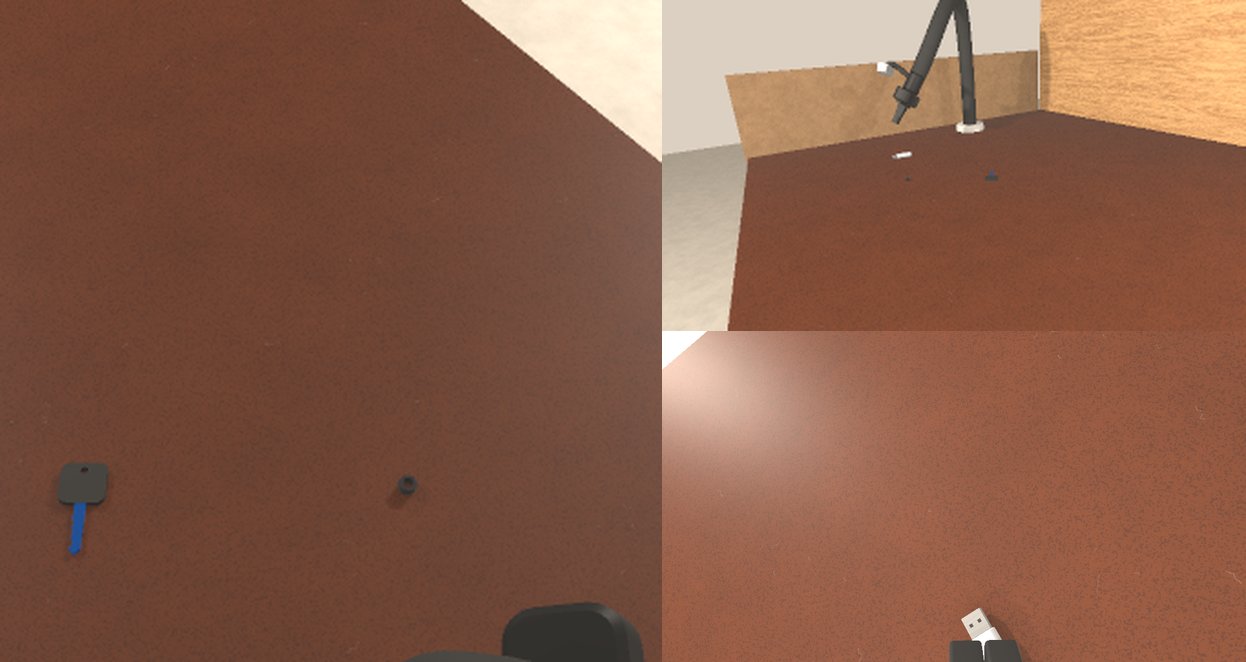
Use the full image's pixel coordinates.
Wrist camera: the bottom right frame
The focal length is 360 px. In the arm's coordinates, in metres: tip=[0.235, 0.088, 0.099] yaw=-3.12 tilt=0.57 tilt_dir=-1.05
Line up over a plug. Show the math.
Plug: pixel (979, 627)
Spot straight below the gripper: (1017, 632)
Offset right in the picture: about -0.019 m
Offset up in the picture: about 0.002 m
Picture right, in the arm's axes = (cos(yaw), sin(yaw)) = (cos(-3.12), sin(-3.12)) = (-1.000, -0.022)
Picture up, in the arm's axes = (-sin(yaw), cos(yaw)) = (0.022, -1.000)
Move = offset right * picture right + offset up * picture up = -0.019 * (-1.000, -0.022) + 0.002 * (0.022, -1.000) = (0.019, -0.002) m
Target = tip + move = (0.235, 0.088) + (0.019, -0.002) = (0.254, 0.086) m
Length of the move = sqrt(0.019^2 + (-0.002)^2) = 0.019 m
Lined up before the move (within 0.02 m)? 0.019 < 0.02, so yes
